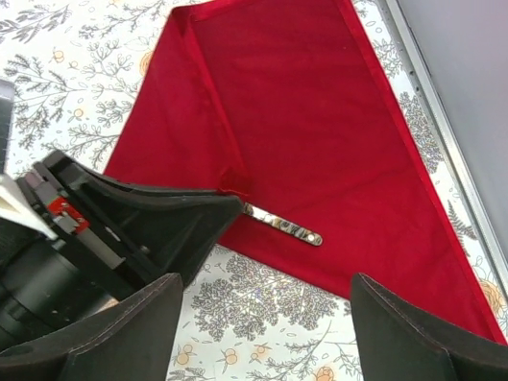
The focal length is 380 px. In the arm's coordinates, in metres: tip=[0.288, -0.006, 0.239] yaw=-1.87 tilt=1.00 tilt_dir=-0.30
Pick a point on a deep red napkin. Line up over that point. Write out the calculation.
Deep red napkin: pixel (287, 126)
Where the gripper would land: (269, 282)
Error right in the picture ≈ 0.020 m
Error up in the picture ≈ 0.160 m
Picture right, in the arm's axes = (cos(yaw), sin(yaw)) = (cos(-1.87), sin(-1.87)) = (-0.295, -0.956)
Picture up, in the arm's axes = (-sin(yaw), cos(yaw)) = (0.956, -0.295)
Move = error right × picture right + error up × picture up = 0.020 × (-0.295, -0.956) + 0.160 × (0.956, -0.295) = (0.147, -0.066) m
Target = tip + move = (0.288, -0.006) + (0.147, -0.066) = (0.435, -0.072) m
Length of the move = √(0.147² + (-0.066)²) = 0.161 m
Lined up to begin with (within 0.02 m)? 0.161 ≥ 0.02, so no
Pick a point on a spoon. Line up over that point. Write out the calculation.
Spoon: pixel (284, 226)
Where the gripper would land: (269, 282)
Error right in the picture ≈ 0.015 m
Error up in the picture ≈ 0.055 m
Picture right, in the arm's axes = (cos(yaw), sin(yaw)) = (cos(-1.87), sin(-1.87)) = (-0.295, -0.956)
Picture up, in the arm's axes = (-sin(yaw), cos(yaw)) = (0.956, -0.295)
Move = error right × picture right + error up × picture up = 0.015 × (-0.295, -0.956) + 0.055 × (0.956, -0.295) = (0.048, -0.031) m
Target = tip + move = (0.288, -0.006) + (0.048, -0.031) = (0.336, -0.037) m
Length of the move = √(0.048² + (-0.031)²) = 0.057 m
Lined up to begin with (within 0.02 m)? 0.057 ≥ 0.02, so no
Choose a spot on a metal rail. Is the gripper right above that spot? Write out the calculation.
Metal rail: pixel (460, 183)
Where the gripper would land: (269, 282)
Error right in the picture ≈ 0.199 m
Error up in the picture ≈ 0.101 m
Picture right, in the arm's axes = (cos(yaw), sin(yaw)) = (cos(-1.87), sin(-1.87)) = (-0.295, -0.956)
Picture up, in the arm's axes = (-sin(yaw), cos(yaw)) = (0.956, -0.295)
Move = error right × picture right + error up × picture up = 0.199 × (-0.295, -0.956) + 0.101 × (0.956, -0.295) = (0.038, -0.220) m
Target = tip + move = (0.288, -0.006) + (0.038, -0.220) = (0.326, -0.226) m
Length of the move = √(0.038² + (-0.220)²) = 0.223 m
Lined up (within 0.02 m)? 0.223 ≥ 0.02, so no
